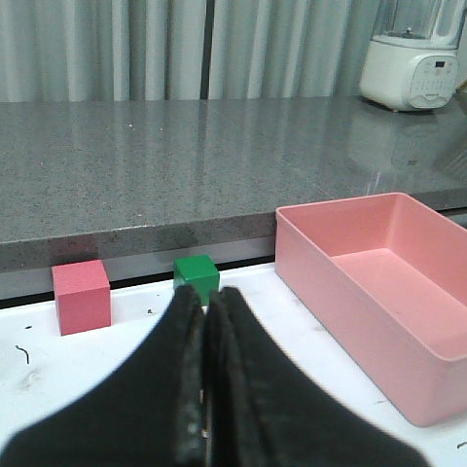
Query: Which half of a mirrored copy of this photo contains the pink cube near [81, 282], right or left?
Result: Right
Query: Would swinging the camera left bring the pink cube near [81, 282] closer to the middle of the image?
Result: Yes
